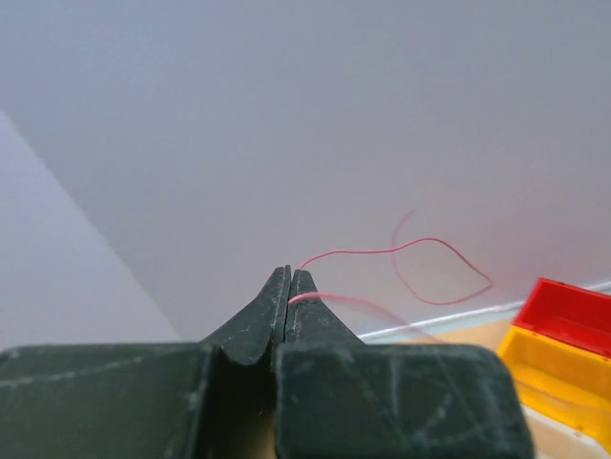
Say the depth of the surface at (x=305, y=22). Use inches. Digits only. 17.4
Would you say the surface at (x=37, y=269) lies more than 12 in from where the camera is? yes
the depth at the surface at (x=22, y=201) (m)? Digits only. 0.477
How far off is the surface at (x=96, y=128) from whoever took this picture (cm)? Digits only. 50.9
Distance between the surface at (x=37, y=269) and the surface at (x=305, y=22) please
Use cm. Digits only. 45.5
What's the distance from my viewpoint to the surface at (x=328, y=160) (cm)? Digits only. 54.6
